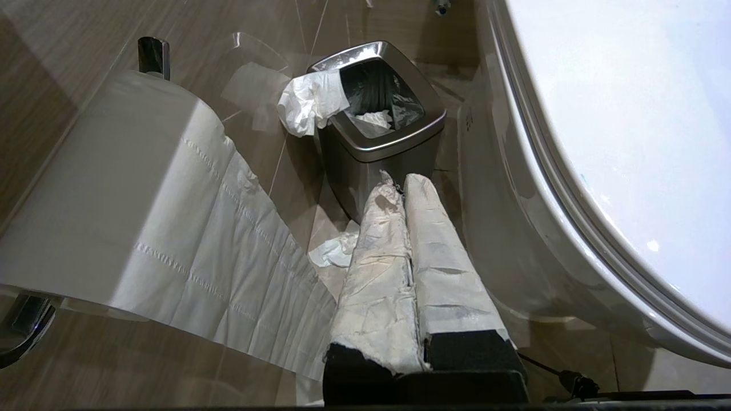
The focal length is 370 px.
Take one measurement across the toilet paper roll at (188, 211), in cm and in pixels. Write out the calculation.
Real span: about 9.9 cm
Edges: (156, 320), (217, 117)
Apparent span = sqrt((217 - 156)^2 + (320 - 117)^2) = 212 px
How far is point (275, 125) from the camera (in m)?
0.526
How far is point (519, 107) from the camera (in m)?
0.416
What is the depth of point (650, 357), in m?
0.654
